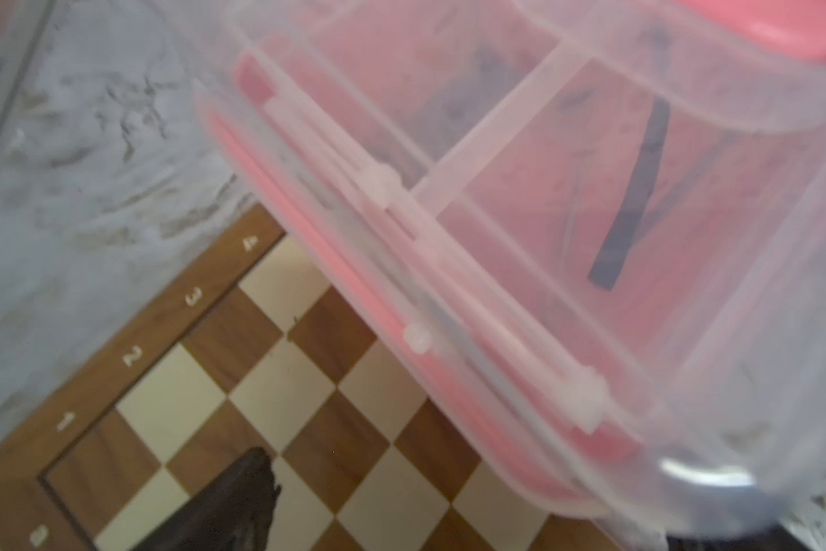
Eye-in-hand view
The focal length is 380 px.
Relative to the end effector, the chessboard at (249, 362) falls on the left.
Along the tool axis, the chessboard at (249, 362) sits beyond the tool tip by 1.6 in.
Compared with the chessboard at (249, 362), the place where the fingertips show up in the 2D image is lower.
